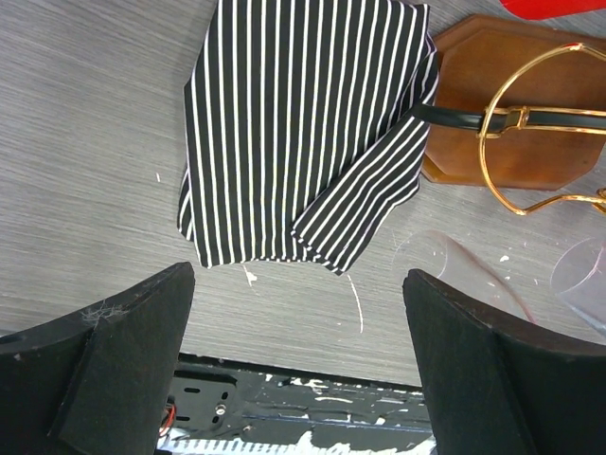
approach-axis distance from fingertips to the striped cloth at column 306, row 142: 6 in.
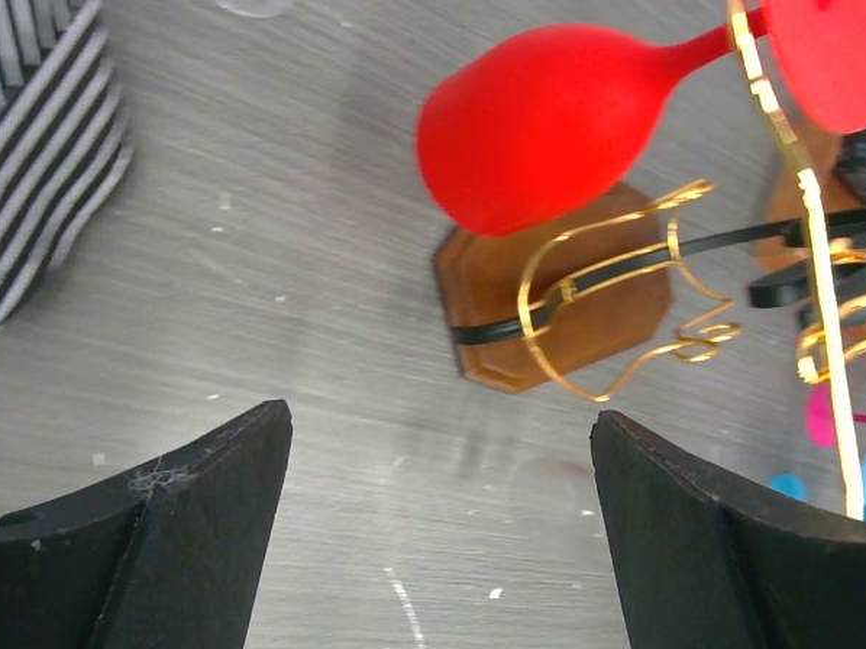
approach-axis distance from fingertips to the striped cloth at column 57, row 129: 7 in.
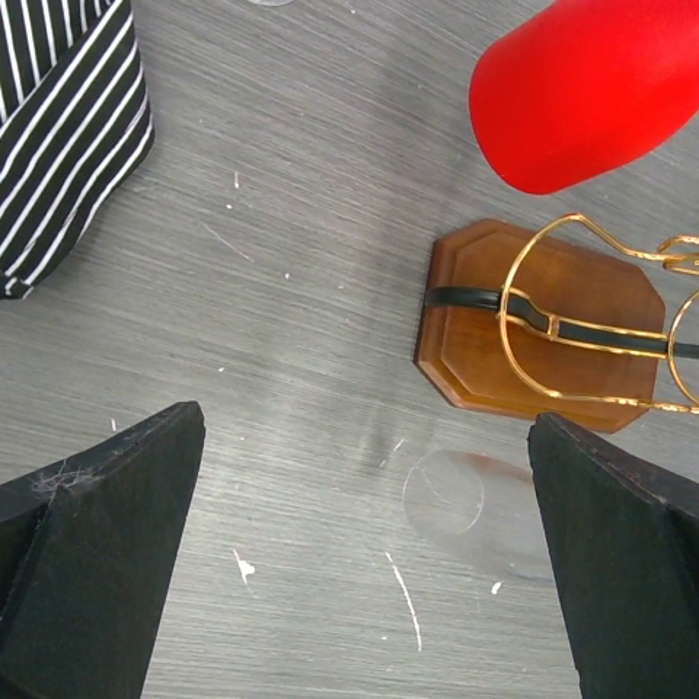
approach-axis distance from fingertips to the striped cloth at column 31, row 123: 8 in.
